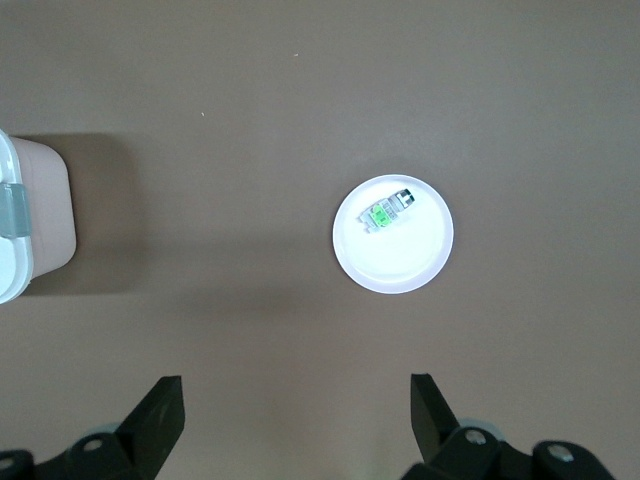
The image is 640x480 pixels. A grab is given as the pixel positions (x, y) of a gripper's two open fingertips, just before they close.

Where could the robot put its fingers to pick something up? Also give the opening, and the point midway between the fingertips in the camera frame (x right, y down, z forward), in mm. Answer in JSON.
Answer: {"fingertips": [[386, 229], [387, 171]], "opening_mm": 89, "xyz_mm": [99, -63, 594]}

